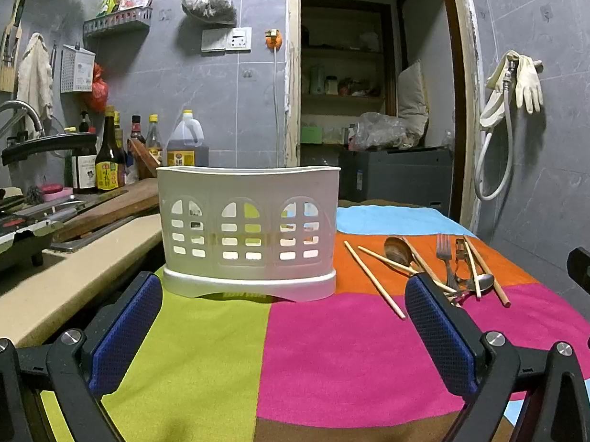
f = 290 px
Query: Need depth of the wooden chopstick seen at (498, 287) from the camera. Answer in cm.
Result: In this image, the depth of the wooden chopstick seen at (498, 287) is roughly 25.0 centimetres.
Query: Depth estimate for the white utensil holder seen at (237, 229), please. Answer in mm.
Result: The white utensil holder seen at (237, 229) is at a depth of 264 millimetres.
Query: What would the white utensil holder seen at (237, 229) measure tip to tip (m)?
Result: Based on the photo, the length of the white utensil holder seen at (237, 229) is estimated at 0.173 metres.
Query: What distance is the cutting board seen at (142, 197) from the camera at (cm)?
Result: The cutting board seen at (142, 197) has a depth from the camera of 56.8 centimetres.
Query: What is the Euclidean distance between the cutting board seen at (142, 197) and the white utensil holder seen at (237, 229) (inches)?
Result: The distance separating the cutting board seen at (142, 197) and the white utensil holder seen at (237, 229) is roughly 15.6 inches.
